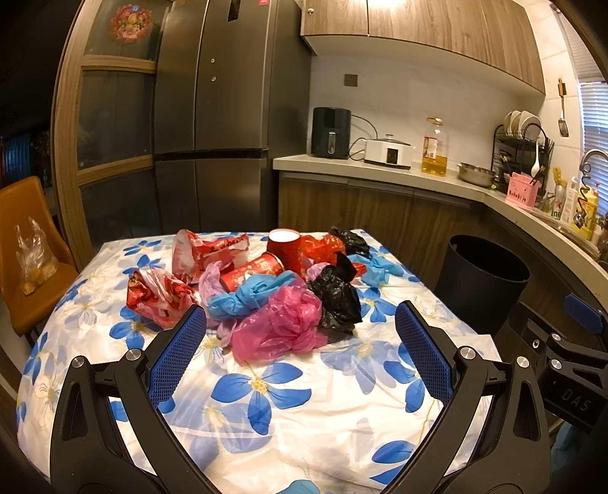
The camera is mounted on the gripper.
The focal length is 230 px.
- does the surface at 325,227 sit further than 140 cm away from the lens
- No.
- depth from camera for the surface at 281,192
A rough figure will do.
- 107 cm.
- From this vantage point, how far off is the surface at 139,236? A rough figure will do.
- 117 cm.
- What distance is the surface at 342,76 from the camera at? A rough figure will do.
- 122 cm.
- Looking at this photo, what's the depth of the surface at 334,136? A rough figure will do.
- 115 cm.
